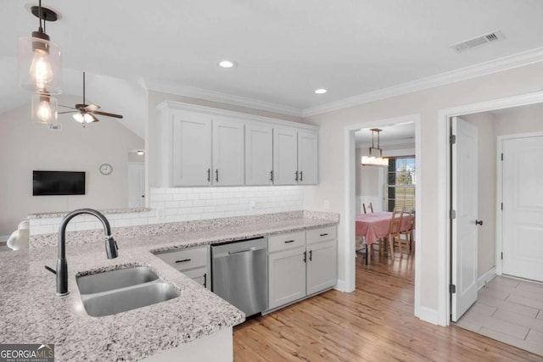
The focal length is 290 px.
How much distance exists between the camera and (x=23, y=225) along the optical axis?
2674 millimetres

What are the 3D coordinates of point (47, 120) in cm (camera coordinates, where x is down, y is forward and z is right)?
(-34, 165, -125)

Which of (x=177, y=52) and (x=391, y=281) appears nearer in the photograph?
(x=177, y=52)

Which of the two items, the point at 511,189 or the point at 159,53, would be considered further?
the point at 511,189

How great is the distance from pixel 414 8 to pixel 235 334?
3.02m

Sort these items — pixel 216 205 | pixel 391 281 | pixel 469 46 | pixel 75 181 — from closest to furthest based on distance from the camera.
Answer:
1. pixel 469 46
2. pixel 216 205
3. pixel 391 281
4. pixel 75 181

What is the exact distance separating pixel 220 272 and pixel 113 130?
6.51 m

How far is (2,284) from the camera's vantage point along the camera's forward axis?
157cm

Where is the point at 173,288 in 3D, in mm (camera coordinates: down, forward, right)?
(581, 1582, -528)

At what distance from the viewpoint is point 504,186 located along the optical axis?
14.6ft

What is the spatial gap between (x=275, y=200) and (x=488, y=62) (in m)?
2.79

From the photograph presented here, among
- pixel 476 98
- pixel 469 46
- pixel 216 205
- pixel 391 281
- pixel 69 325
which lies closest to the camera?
pixel 69 325

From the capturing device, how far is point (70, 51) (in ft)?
7.75

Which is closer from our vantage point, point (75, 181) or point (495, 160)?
point (495, 160)

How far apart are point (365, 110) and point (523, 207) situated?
2848 mm

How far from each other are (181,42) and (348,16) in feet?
4.05

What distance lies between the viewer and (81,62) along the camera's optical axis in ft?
8.45

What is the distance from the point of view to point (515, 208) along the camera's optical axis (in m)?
4.35

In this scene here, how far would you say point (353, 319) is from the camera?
3131 millimetres

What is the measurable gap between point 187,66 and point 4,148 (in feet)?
21.6

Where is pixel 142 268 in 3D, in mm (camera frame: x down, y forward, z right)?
(585, 1966, -866)

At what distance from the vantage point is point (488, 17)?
1.91 meters

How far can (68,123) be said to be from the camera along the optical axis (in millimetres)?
7262
